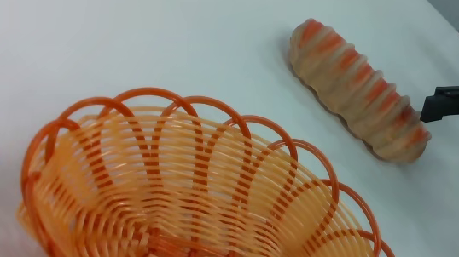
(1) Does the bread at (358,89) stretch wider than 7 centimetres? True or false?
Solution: False
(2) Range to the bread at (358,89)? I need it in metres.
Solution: It's about 0.38 metres away.
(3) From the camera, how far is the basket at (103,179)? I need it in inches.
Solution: Looks like 9 inches.
